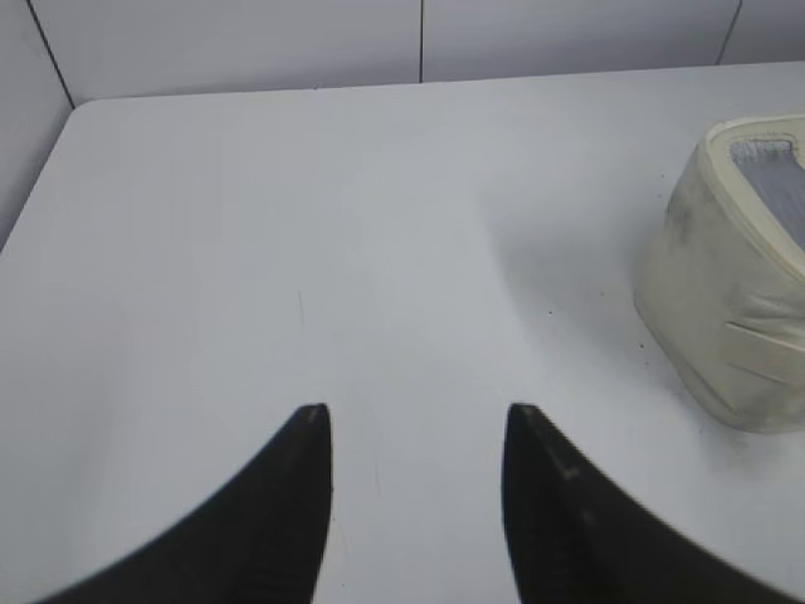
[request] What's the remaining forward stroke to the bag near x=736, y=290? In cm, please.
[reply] Ignoring sideways offset, the bag near x=736, y=290 is ahead of the fingertips along the tool axis by 21.5 cm.
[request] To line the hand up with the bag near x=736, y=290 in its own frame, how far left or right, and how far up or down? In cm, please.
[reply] To line the gripper up with the bag near x=736, y=290 in its own frame, it should move 17.5 cm to the right and 5.0 cm down.
